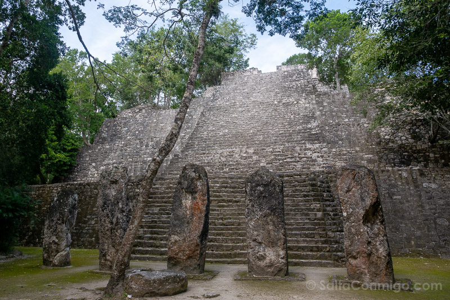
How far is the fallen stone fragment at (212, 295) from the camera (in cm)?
391.2
